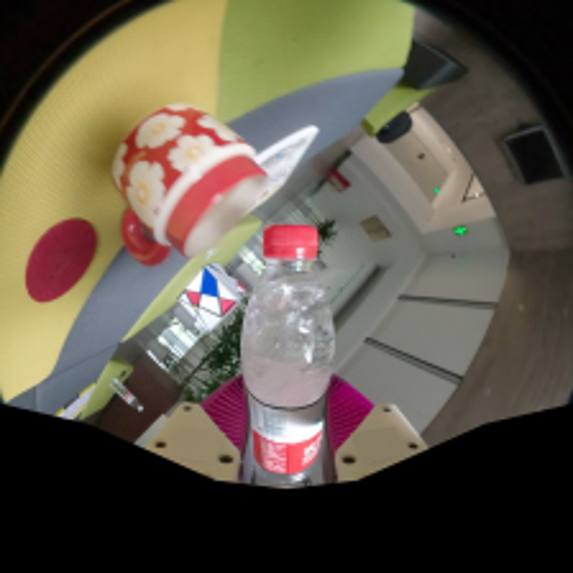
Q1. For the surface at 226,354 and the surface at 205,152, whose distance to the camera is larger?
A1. the surface at 226,354

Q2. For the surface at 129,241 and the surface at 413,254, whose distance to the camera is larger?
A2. the surface at 413,254

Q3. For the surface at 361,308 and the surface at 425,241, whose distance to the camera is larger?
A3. the surface at 361,308

